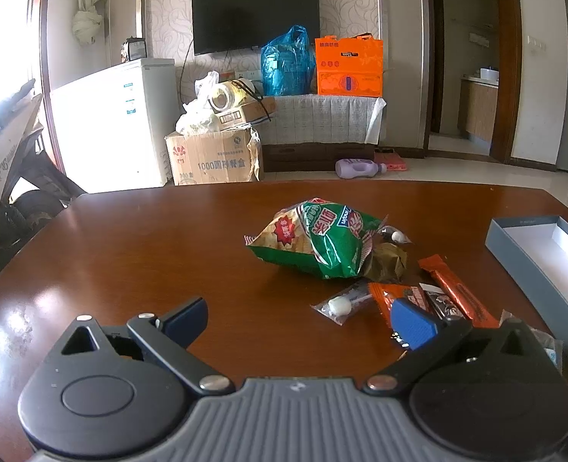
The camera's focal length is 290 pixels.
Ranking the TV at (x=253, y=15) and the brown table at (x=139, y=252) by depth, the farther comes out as the TV.
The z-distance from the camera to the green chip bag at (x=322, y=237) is 0.3 m.
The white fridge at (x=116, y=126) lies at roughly 1.5 m from the camera.
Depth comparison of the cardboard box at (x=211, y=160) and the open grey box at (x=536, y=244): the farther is the cardboard box.
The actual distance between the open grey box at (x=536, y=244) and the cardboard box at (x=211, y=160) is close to 1.4 m.
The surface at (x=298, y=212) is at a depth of 0.3 m.
